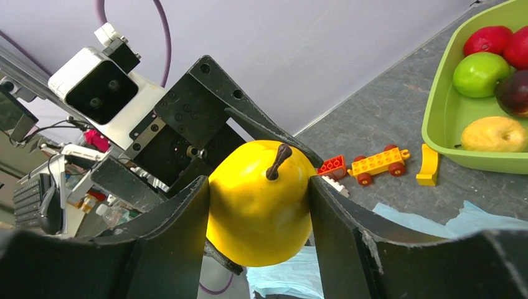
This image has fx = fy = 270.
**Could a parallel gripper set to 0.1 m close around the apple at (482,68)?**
yes

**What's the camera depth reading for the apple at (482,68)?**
0.452 m

